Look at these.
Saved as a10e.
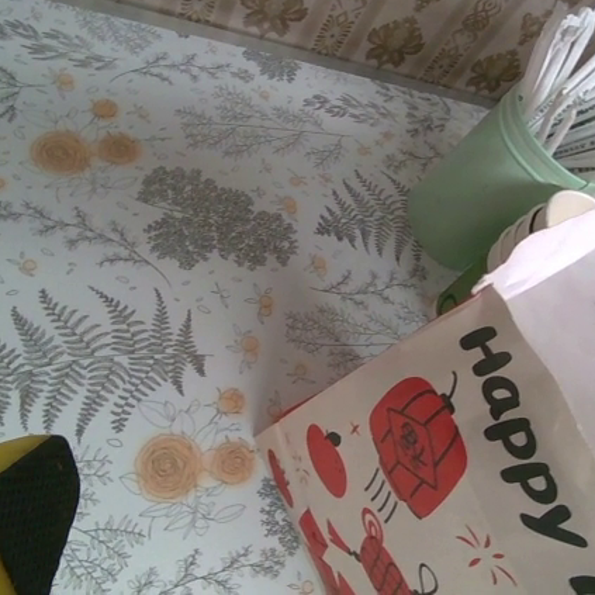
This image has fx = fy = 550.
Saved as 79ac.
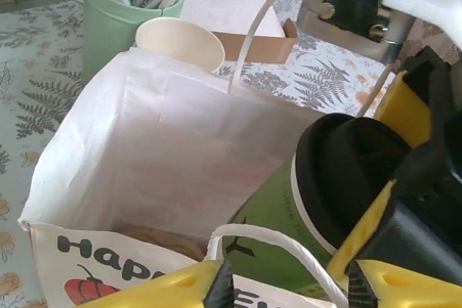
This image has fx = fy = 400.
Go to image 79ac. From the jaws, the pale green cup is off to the left as seen in the photo.
